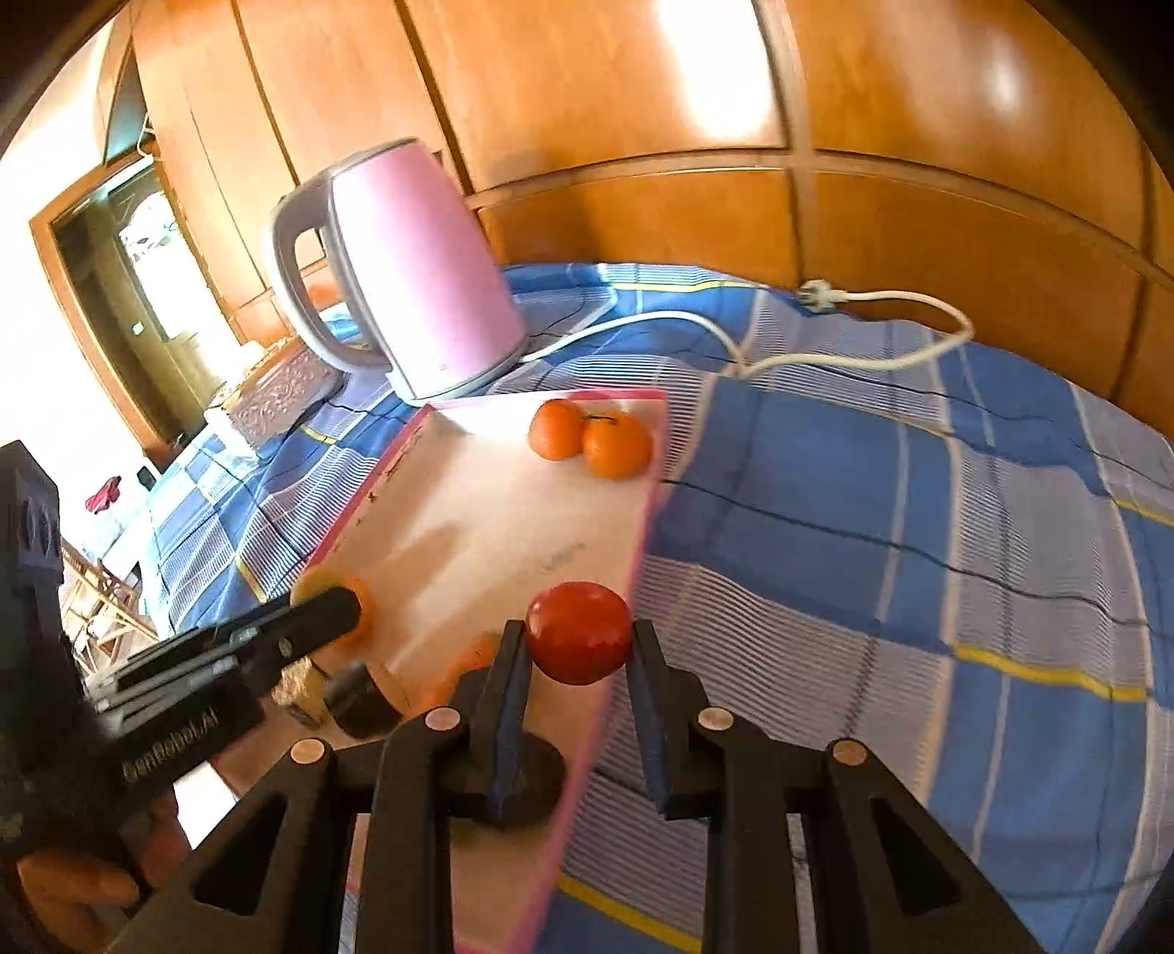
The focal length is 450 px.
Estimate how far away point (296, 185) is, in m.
0.527
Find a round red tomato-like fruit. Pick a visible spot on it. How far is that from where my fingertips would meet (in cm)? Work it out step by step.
Where the fingertips would meet: at (580, 636), depth ~ 12.9 cm
Round red tomato-like fruit: at (577, 624), depth ~ 10.9 cm
Ahead = object depth - fingertip depth = 10.9 - 12.9 = -2.0 cm
Right of the fingertips ~ -0.1 cm
Down from the fingertips ~ -0.9 cm
Straight-line distance = sqrt(ahead**2 + right**2 + down**2) = sqrt((-2.0)**2 + (-0.1)**2 + (-0.9)**2) = 2.2 cm
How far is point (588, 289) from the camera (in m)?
0.457
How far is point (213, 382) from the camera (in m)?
2.798
